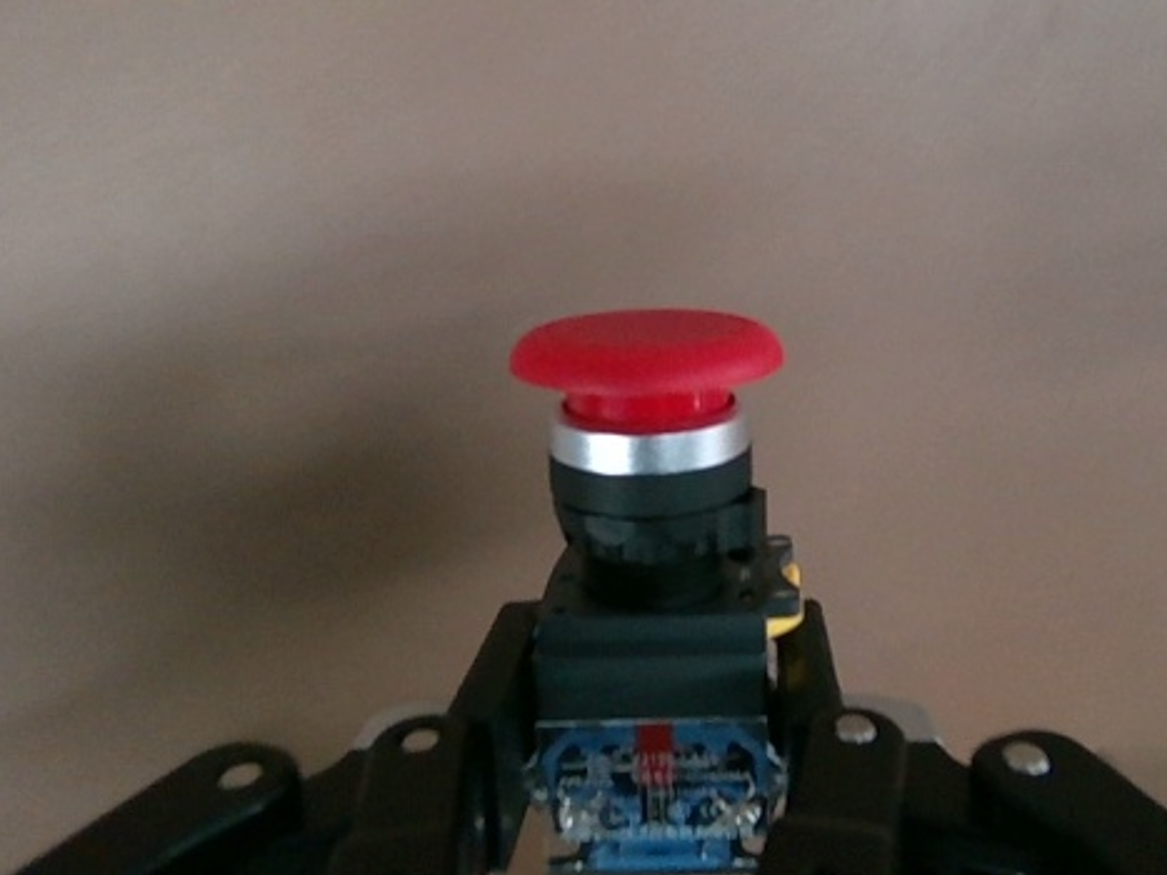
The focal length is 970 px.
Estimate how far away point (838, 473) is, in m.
0.357
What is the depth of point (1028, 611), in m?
0.371
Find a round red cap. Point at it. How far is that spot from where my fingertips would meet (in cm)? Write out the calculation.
Where the fingertips would meet: at (659, 651), depth ~ 16.4 cm
Round red cap: at (658, 368), depth ~ 12.9 cm
Forward = object depth - fingertip depth = 12.9 - 16.4 = -3.5 cm
Right of the fingertips ~ 0.2 cm
Down from the fingertips ~ -5.0 cm
Distance = sqrt(forward**2 + right**2 + down**2) = sqrt((-3.5)**2 + 0.2**2 + (-5.0)**2) = 6.1 cm
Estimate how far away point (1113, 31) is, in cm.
32.7
